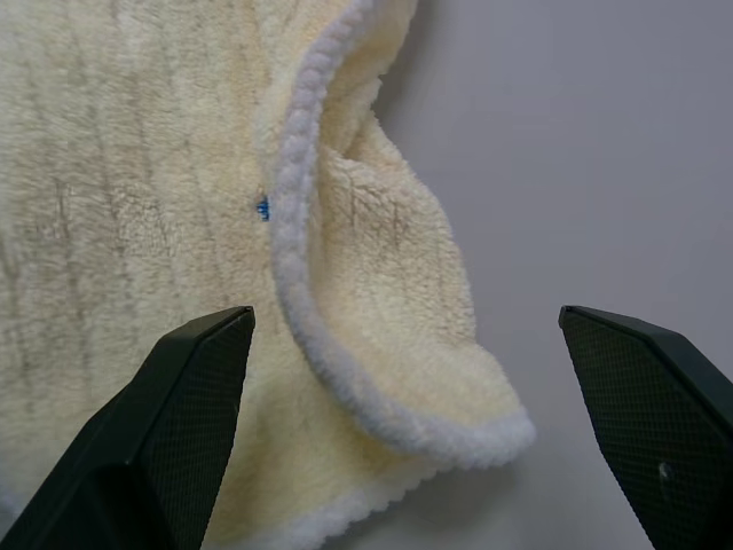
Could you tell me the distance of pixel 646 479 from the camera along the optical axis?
7.2 centimetres

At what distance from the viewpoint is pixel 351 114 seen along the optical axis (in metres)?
0.139

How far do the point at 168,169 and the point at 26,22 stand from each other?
0.050 m

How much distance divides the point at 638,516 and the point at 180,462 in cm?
7.3

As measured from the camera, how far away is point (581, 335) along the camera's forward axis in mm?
94

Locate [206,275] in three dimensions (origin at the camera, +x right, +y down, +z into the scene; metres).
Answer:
(-0.041, 0.000, 0.120)

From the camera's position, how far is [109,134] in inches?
4.60

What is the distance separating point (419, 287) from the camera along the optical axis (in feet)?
0.451

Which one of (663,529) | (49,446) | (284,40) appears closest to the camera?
(663,529)

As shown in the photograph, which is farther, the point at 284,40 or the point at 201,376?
the point at 284,40

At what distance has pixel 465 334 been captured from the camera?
0.138 metres

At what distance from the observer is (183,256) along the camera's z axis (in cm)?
11.9

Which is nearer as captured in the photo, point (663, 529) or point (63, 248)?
point (663, 529)

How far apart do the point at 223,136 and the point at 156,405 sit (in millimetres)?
90

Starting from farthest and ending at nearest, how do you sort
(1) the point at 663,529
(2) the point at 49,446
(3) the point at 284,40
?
(3) the point at 284,40, (2) the point at 49,446, (1) the point at 663,529

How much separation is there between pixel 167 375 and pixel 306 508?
65 mm

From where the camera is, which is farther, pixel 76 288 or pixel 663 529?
pixel 76 288

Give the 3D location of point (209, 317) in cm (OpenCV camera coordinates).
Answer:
(-3.0, 0.8, 9.0)

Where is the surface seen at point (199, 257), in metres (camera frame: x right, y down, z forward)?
(-0.043, -0.005, 0.120)

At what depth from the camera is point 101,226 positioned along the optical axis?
0.113m

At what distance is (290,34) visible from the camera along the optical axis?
138mm

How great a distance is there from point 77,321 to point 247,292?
41 mm

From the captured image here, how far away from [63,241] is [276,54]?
0.081 m
